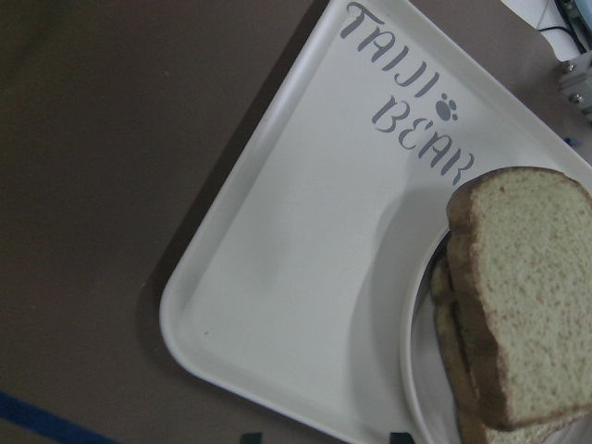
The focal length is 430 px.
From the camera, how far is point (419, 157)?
Roughly 28.8 centimeters.
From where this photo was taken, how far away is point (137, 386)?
Roughly 20.6 centimeters.
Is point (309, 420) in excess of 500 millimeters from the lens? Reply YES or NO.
NO.
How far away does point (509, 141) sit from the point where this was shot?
Roughly 32.5 centimeters.
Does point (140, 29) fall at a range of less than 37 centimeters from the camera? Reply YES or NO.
YES.
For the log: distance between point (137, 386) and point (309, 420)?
Roughly 8.9 centimeters.
